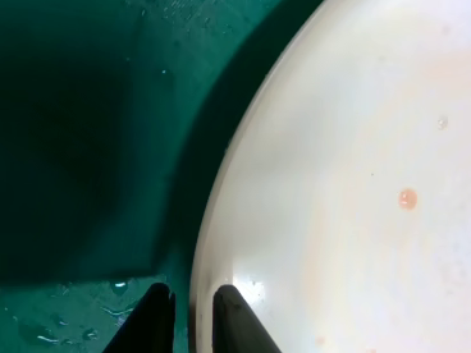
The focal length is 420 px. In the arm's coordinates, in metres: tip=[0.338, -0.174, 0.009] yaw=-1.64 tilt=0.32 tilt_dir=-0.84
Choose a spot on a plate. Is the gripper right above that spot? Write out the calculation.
Plate: at (397, 182)
Spot straight below the gripper: (179, 276)
Offset right in the image ≈ 0.058 m
Offset up in the image ≈ 0.023 m
Image right, in the arm's axes = (cos(yaw), sin(yaw)) = (cos(-1.64), sin(-1.64)) = (-0.069, -0.998)
Image up, in the arm's axes = (-sin(yaw), cos(yaw)) = (0.998, -0.069)
Move = offset right * image right + offset up * image up = 0.058 * (-0.069, -0.998) + 0.023 * (0.998, -0.069) = (0.019, -0.059) m
New position = tip + move = (0.338, -0.174) + (0.019, -0.059) = (0.357, -0.233) m
Distance to move = sqrt(0.019^2 + (-0.059)^2) = 0.062 m
Lined up (within 0.02 m)? 0.062 >= 0.02, so no
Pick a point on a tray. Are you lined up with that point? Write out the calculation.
Tray: at (410, 156)
Spot straight below the gripper: (179, 276)
Offset right in the image ≈ 0.060 m
Offset up in the image ≈ 0.030 m
Image right, in the arm's axes = (cos(yaw), sin(yaw)) = (cos(-1.64), sin(-1.64)) = (-0.069, -0.998)
Image up, in the arm's axes = (-sin(yaw), cos(yaw)) = (0.998, -0.069)
Move = offset right * image right + offset up * image up = 0.060 * (-0.069, -0.998) + 0.030 * (0.998, -0.069) = (0.026, -0.062) m
New position = tip + move = (0.338, -0.174) + (0.026, -0.062) = (0.364, -0.236) m
Distance to move = sqrt(0.026^2 + (-0.062)^2) = 0.067 m
Lined up (within 0.02 m)? 0.067 >= 0.02, so no
